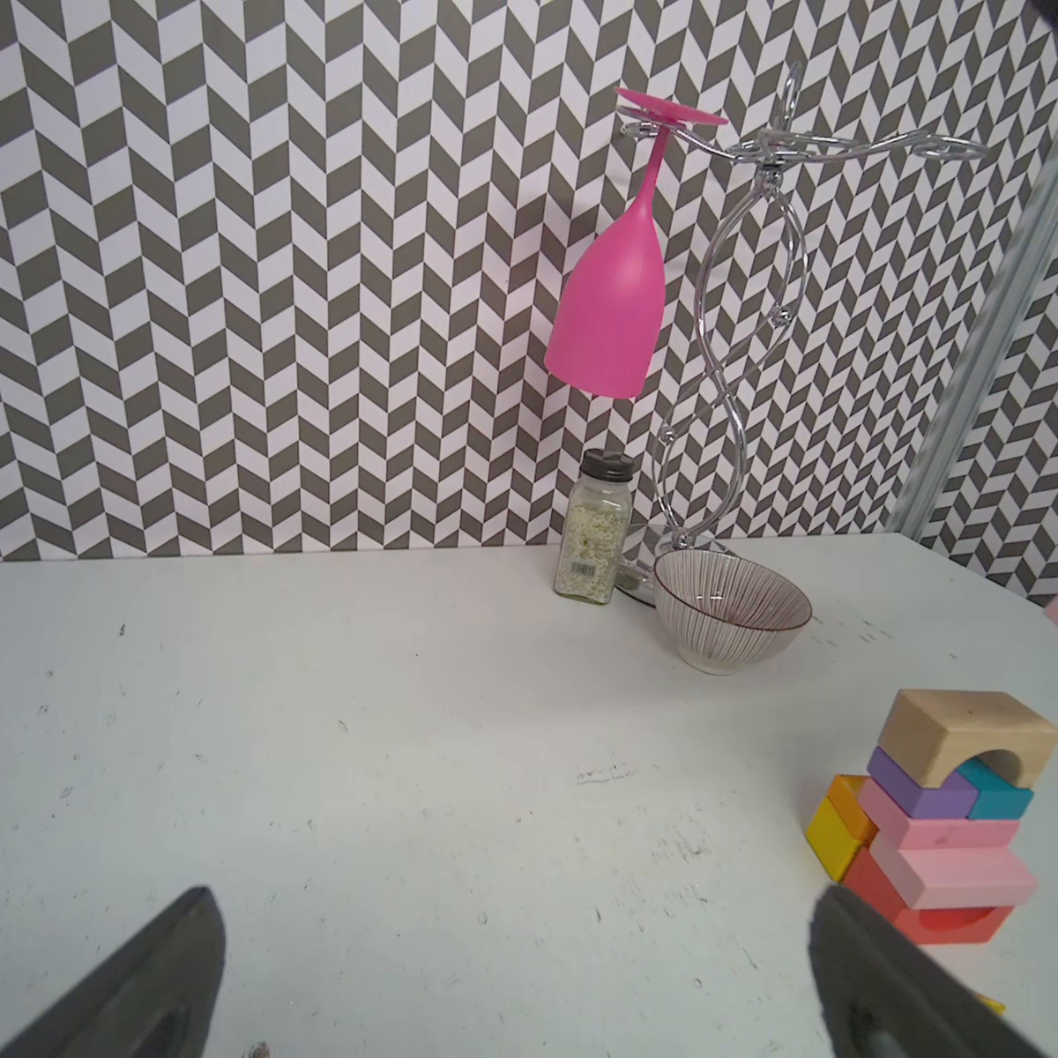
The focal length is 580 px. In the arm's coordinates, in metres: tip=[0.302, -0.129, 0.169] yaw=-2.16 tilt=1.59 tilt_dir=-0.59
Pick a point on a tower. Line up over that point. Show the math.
Tower: pixel (941, 825)
Going straight down, the gripper lands: below the image
Error right in the image ≈ 0.209 m
Error up in the image ≈ 0.129 m
Image right, in the arm's axes = (cos(yaw), sin(yaw)) = (cos(-2.16), sin(-2.16)) = (-0.556, -0.831)
Image up, in the arm's axes = (-sin(yaw), cos(yaw)) = (0.831, -0.556)
Move = error right * image right + error up * image up = 0.209 * (-0.556, -0.831) + 0.129 * (0.831, -0.556) = (-0.009, -0.245) m
New position = tip + move = (0.302, -0.129) + (-0.009, -0.245) = (0.293, -0.374) m
Distance to move = sqrt((-0.009)^2 + (-0.245)^2) = 0.245 m
Lined up before moving (within 0.02 m)? 0.245 >= 0.02, so no
